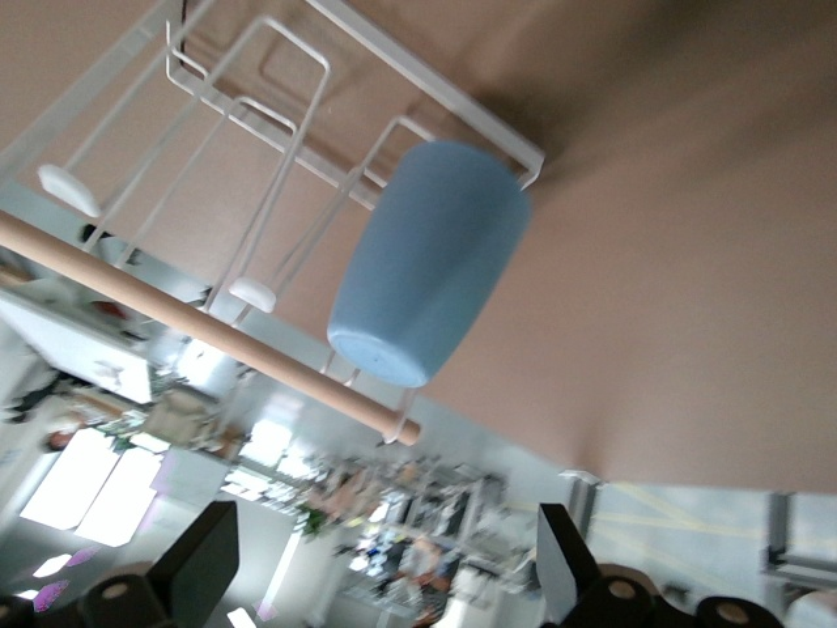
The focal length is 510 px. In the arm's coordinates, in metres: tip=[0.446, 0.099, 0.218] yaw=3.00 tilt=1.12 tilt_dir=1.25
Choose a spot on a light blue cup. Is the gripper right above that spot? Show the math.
Light blue cup: at (429, 262)
Where the gripper would land: (551, 61)
Error right in the picture ≈ -0.023 m
Error up in the picture ≈ -0.023 m
Picture right, in the arm's axes = (cos(yaw), sin(yaw)) = (cos(3.00), sin(3.00)) = (-0.990, 0.141)
Picture up, in the arm's axes = (-sin(yaw), cos(yaw)) = (-0.141, -0.990)
Move = error right × picture right + error up × picture up = -0.023 × (-0.990, 0.141) + (-0.023) × (-0.141, -0.990) = (0.026, 0.020) m
New position = tip + move = (0.446, 0.099) + (0.026, 0.020) = (0.472, 0.119) m
Length of the move = √(0.026² + 0.020²) = 0.033 m
Lined up (within 0.02 m)? 0.033 ≥ 0.02, so no
